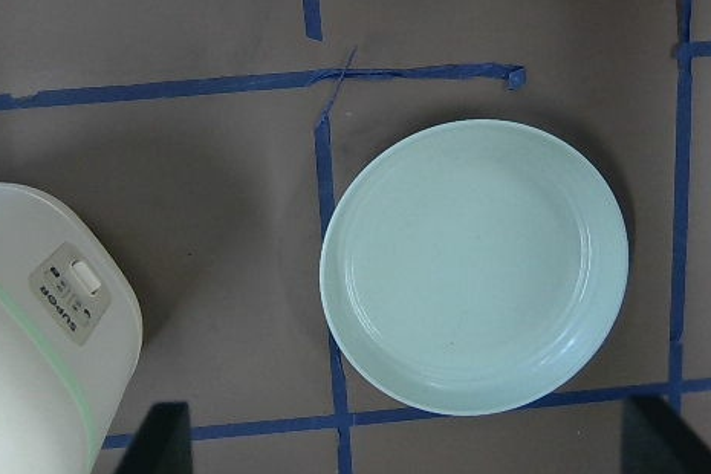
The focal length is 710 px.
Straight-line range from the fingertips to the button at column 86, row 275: 0.275 m.
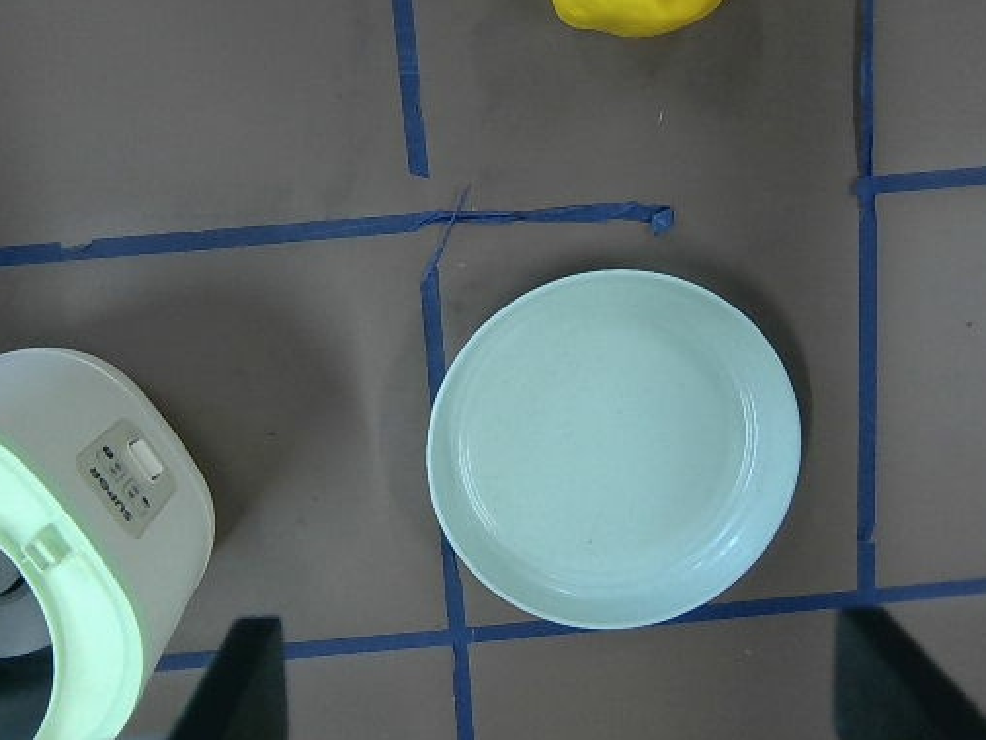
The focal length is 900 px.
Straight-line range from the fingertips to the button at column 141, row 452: 0.310 m.
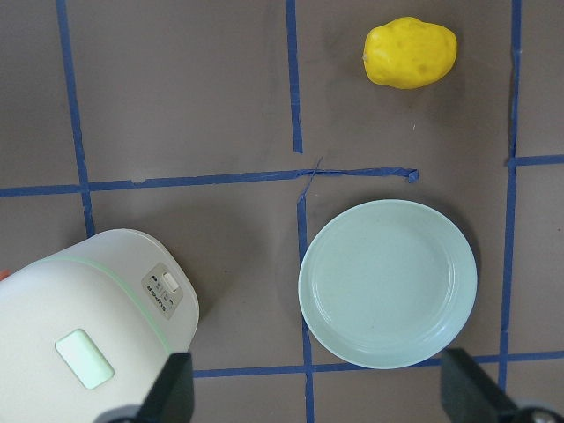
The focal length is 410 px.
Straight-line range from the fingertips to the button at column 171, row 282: 0.274 m.
